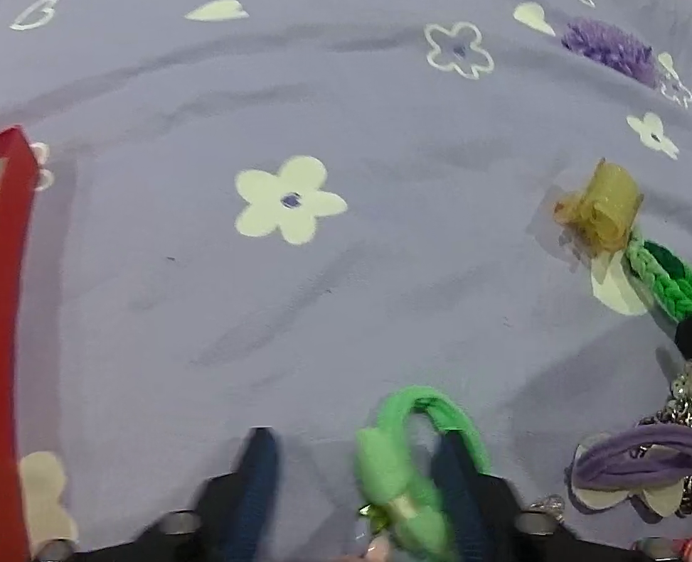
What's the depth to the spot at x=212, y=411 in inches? ~5.0 inches
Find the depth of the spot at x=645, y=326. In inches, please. ~6.3 inches
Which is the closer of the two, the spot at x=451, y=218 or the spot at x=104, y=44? the spot at x=451, y=218
